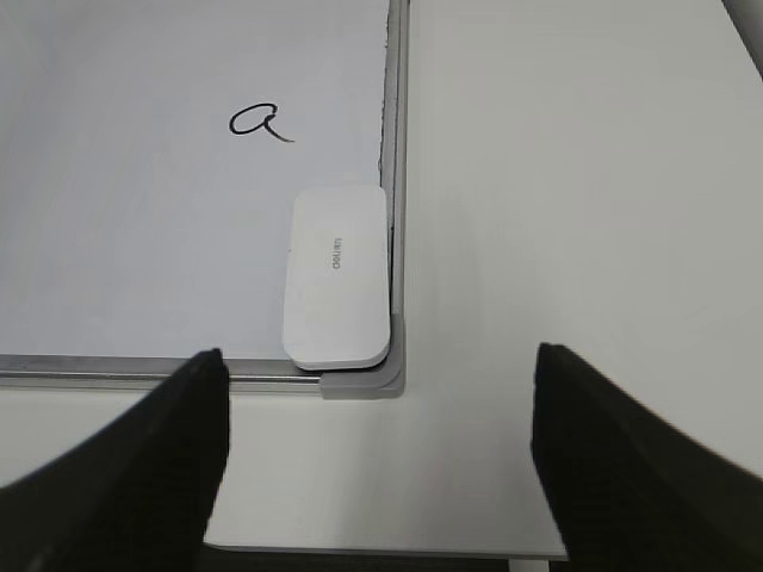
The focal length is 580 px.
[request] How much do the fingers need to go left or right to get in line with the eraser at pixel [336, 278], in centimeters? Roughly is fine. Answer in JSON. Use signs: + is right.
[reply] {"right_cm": -2}
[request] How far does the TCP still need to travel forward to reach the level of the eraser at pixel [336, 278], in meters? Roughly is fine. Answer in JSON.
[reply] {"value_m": 0.21}
